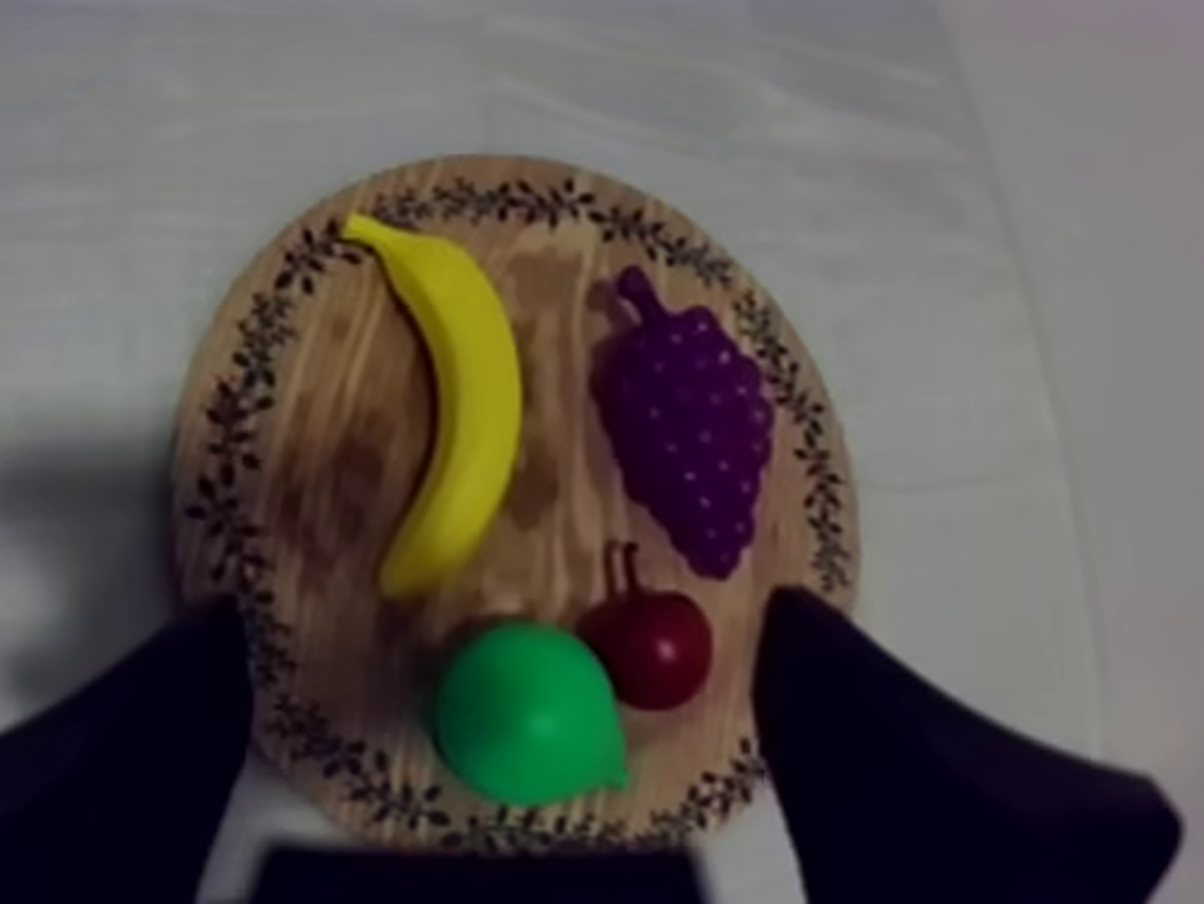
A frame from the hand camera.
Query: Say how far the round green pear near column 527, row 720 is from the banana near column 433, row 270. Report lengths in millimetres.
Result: They're about 169 mm apart.
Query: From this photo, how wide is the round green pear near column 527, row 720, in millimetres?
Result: About 62 mm, judging by the image.
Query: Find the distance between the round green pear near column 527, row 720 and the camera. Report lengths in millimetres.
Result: Estimated at 296 mm.
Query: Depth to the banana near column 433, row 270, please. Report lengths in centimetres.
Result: About 34.9 cm from the camera.
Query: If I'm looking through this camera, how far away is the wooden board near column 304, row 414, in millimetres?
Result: Roughly 342 mm.
